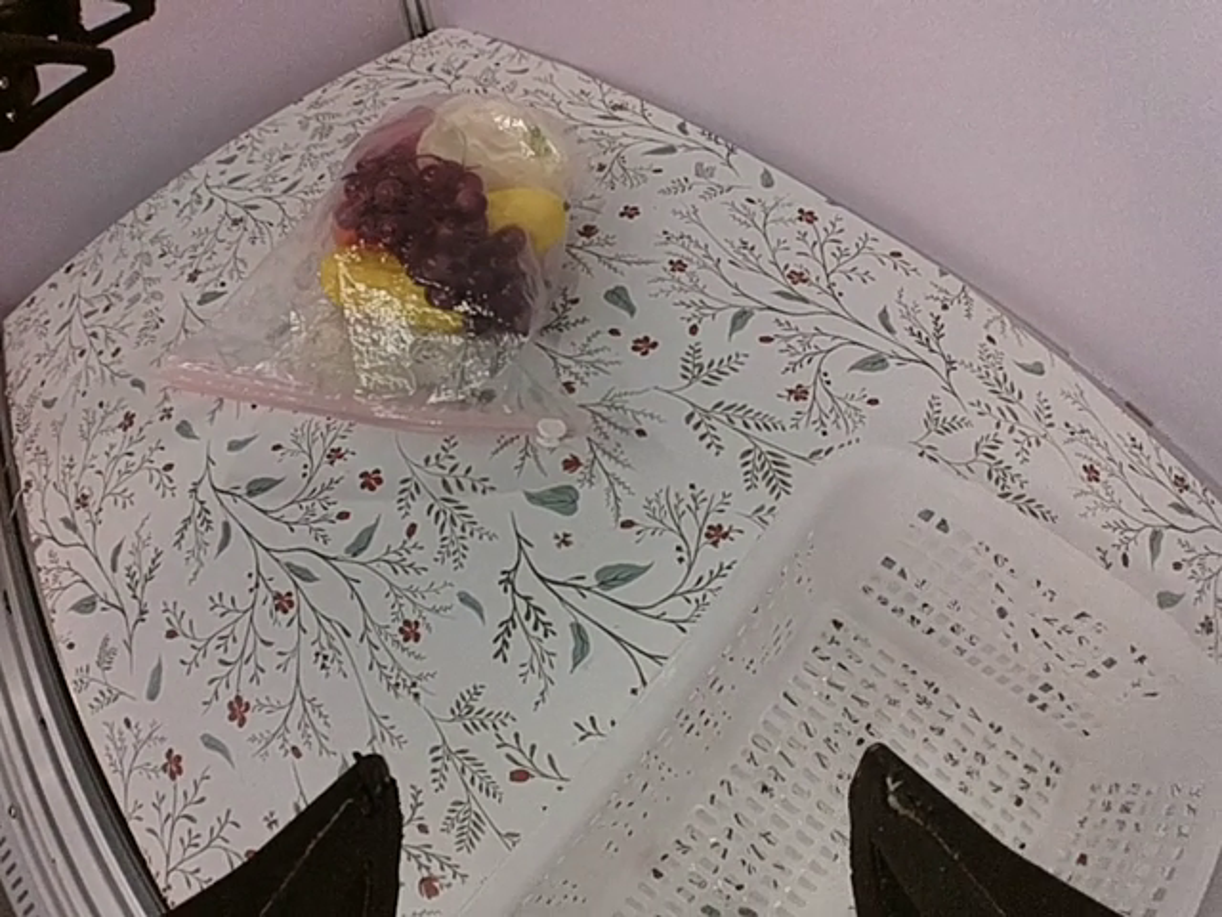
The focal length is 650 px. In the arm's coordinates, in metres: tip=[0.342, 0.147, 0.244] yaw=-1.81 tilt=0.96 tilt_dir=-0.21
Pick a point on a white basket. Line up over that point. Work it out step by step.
White basket: at (993, 707)
Going straight down, the gripper lands at: (640, 791)
Gap right in the image ≈ 0.196 m
Gap up in the image ≈ 0.024 m
Image right, in the arm's axes = (cos(yaw), sin(yaw)) = (cos(-1.81), sin(-1.81)) = (-0.237, -0.972)
Image up, in the arm's axes = (-sin(yaw), cos(yaw)) = (0.972, -0.237)
Move = gap right × image right + gap up × image up = 0.196 × (-0.237, -0.972) + 0.024 × (0.972, -0.237) = (-0.023, -0.196) m
New position = tip + move = (0.342, 0.147) + (-0.023, -0.196) = (0.319, -0.049) m
Distance to move = √((-0.023)² + (-0.196)²) = 0.197 m
Lined up before moving (within 0.02 m)? 0.197 ≥ 0.02, so no
